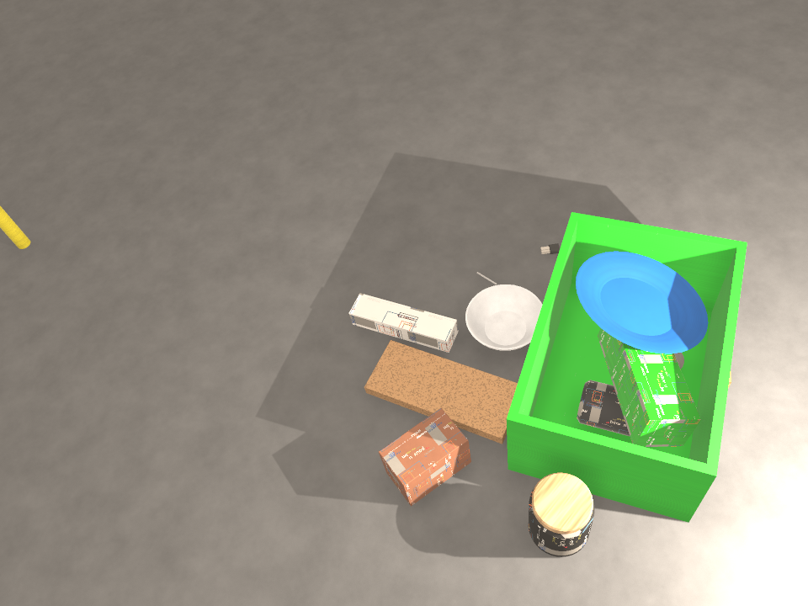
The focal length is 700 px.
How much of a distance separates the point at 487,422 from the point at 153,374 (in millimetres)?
603

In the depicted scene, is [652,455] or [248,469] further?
[248,469]

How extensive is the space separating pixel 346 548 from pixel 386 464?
0.456ft

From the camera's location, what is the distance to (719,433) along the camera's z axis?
2.846 feet

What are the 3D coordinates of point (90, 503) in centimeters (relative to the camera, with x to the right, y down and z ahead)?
(-50.1, 32.1, 111.1)

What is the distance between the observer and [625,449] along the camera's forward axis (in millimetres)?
871

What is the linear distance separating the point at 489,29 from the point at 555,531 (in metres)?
1.269

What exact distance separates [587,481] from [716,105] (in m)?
0.904

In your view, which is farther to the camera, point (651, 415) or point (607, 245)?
point (607, 245)

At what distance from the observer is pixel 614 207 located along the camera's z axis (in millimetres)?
1327

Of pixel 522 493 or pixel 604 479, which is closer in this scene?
pixel 604 479

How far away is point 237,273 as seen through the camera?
4.451ft

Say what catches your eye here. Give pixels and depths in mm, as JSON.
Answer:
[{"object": "jar", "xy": [560, 514], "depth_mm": 895}]

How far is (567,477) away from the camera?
3.027ft

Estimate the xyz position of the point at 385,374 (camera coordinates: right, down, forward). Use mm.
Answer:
(-30, 119, 1152)

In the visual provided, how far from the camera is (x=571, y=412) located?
1.090 meters

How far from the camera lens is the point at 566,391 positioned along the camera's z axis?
3.649 ft

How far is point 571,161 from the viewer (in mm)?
1414
